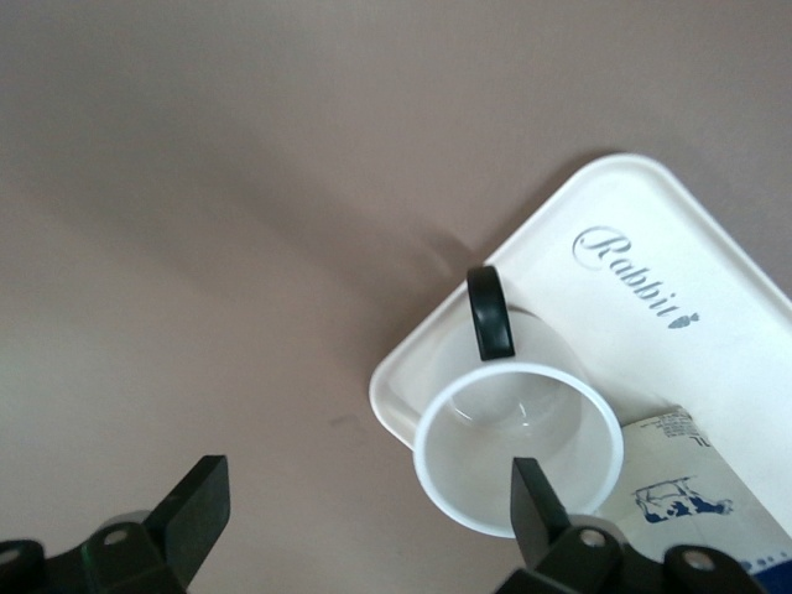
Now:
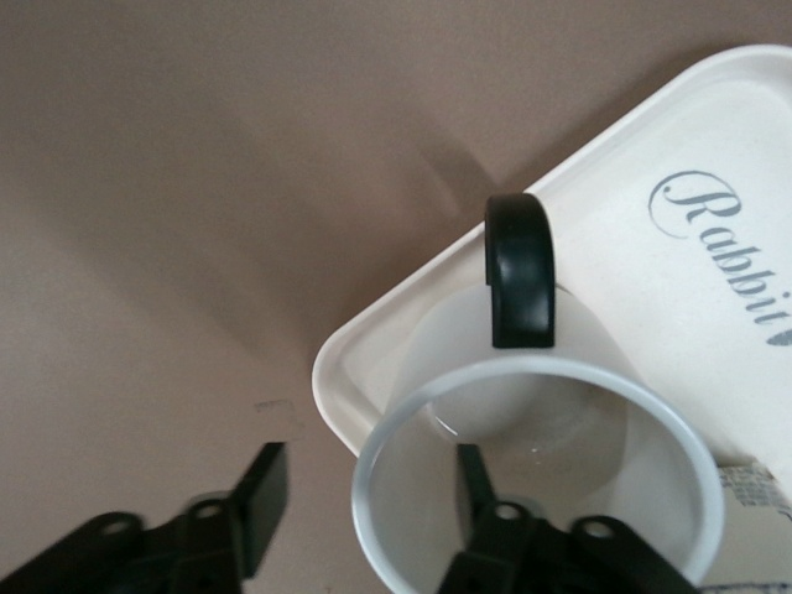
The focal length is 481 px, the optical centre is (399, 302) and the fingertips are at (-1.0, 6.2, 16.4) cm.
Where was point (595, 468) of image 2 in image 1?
[566, 429]
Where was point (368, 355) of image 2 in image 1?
[405, 376]
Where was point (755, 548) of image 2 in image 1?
[672, 462]
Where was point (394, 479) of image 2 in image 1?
[439, 454]
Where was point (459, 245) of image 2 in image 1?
[455, 295]
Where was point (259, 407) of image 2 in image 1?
[333, 424]
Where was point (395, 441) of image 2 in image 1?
[434, 426]
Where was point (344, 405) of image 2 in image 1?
[394, 412]
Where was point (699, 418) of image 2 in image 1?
[637, 384]
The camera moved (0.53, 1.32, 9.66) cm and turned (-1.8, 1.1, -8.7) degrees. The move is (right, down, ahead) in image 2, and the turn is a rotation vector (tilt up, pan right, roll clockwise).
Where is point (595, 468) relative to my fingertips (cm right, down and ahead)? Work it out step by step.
In image 1: (566, 429)
Lens distortion: small
Corrected for the turn = (566, 429) rotated by (1.8, -1.1, 8.7) degrees = (535, 435)
Disparity in x = 535 - 595 = -60 px
Pixels from centre = 535 - 399 = 136 px
Depth = (focal length * move right - pixels from centre * move ahead) / disparity = (481 * 0.53 - 136 * 9.66) / (-60) = (254.93 - 1313.76) / (-60) = -1058.83 / (-60) = 17.6 cm
Right of the camera = (x - centre x) * depth / focal length = (595 - 399) * 17.6 / 481 = 7.2 cm
Down from the camera = (y - centre y) * depth / focal length = (468 - 302) * 17.6 / 481 = 6.1 cm
From the fingertips = (right, down, depth) - fingertips = (7.2, 6.1, 17.6) - (-1.0, 6.2, 16.4) = (8.2, -0.1, 1.2) cm
Between the fingers? no
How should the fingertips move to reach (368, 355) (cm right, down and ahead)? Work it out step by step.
In image 1: (405, 376)
Lens distortion: small
Corrected for the turn = (405, 376) rotated by (1.8, -1.1, 8.7) degrees = (386, 360)
Disparity in x = 386 - 368 = 18 px
Pixels from centre = 386 - 399 = -13 px
Depth = (focal length * move right - pixels from centre * move ahead) / disparity = (481 * 0.53 - (-13) * 9.66) / 18 = (254.93 - (-125.58)) / 18 = 380.51 / 18 = 21.1 cm
Right of the camera = (x - centre x) * depth / focal length = (368 - 399) * 21.1 / 481 = -1.4 cm
Down from the camera = (y - centre y) * depth / focal length = (355 - 302) * 21.1 / 481 = 2.3 cm
From the fingertips = (right, down, depth) - fingertips = (-1.4, 2.3, 21.1) - (-1.0, 6.2, 16.4) = (-0.4, -3.9, 4.7) cm
Between the fingers? no
